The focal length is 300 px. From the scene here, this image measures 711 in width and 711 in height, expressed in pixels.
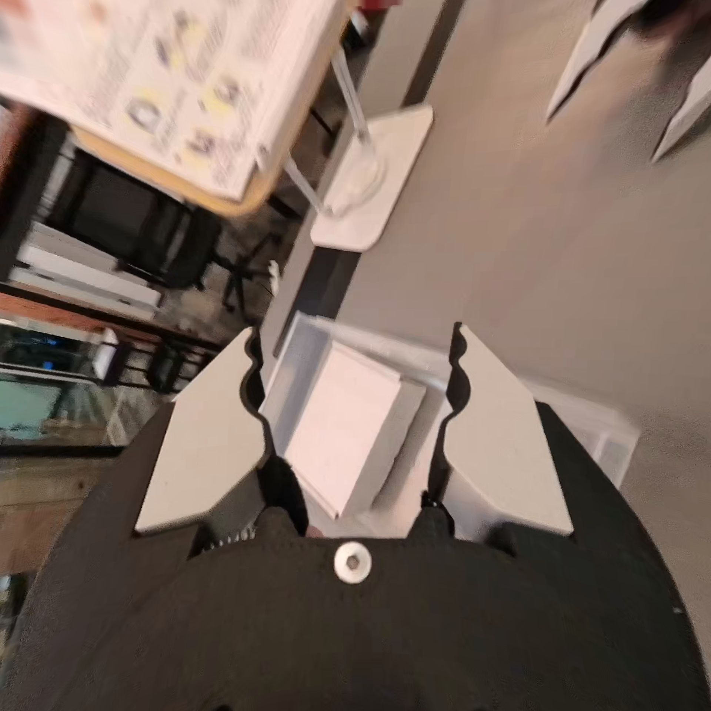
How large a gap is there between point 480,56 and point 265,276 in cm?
169.6

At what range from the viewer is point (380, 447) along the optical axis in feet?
0.974

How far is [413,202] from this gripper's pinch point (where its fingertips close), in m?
0.329

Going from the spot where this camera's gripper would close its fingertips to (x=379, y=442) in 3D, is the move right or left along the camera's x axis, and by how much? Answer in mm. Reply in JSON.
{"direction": "right", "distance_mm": 23}

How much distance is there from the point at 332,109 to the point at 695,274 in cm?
259.0

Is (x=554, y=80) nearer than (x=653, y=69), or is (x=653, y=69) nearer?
(x=653, y=69)

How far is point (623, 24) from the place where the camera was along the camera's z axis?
230 mm

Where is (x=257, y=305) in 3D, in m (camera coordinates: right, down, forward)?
(-0.692, -0.355, 2.108)

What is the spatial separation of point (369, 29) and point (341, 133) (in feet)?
7.900

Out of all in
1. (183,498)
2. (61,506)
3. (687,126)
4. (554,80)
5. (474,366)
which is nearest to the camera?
(183,498)

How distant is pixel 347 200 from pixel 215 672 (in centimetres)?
53.4

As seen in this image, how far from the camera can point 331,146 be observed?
2.007m

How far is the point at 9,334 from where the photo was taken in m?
3.505

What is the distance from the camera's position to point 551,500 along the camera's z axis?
62 mm

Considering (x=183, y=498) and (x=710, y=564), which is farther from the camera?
(x=710, y=564)

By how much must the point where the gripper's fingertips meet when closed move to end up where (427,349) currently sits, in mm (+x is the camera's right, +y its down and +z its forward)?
(81, 8, 185)

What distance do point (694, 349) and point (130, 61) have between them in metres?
0.590

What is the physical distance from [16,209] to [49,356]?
12.223 ft

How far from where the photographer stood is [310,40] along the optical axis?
1.028 feet

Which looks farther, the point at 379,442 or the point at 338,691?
the point at 379,442

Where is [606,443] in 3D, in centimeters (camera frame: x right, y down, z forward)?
(18.8, 6.6, 22.4)

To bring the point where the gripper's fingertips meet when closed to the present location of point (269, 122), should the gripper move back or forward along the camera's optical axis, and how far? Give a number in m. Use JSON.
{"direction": "forward", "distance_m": 0.169}

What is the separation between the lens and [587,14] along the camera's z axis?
0.318 metres

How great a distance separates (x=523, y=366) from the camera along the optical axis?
0.894 ft

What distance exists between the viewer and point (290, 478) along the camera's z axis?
0.359 meters

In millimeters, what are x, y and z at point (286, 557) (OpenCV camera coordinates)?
(-12, 34, 50)

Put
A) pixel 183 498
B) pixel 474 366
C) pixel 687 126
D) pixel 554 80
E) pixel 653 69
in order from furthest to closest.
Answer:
pixel 554 80, pixel 653 69, pixel 687 126, pixel 474 366, pixel 183 498
